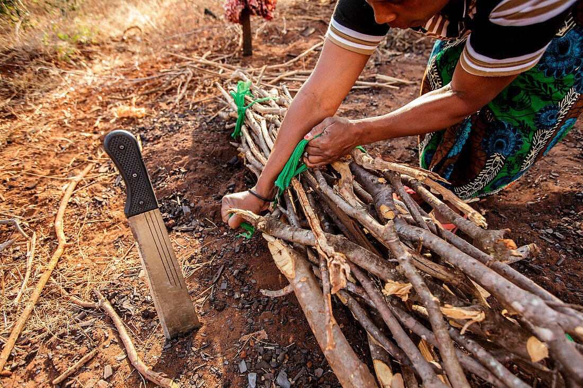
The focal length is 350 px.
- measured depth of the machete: 56.9 centimeters
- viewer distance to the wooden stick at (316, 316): 50.0 centimeters
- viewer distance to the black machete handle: 54.9 centimeters
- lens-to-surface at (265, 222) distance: 58.4 centimeters
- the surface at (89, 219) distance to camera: 83.2 centimeters
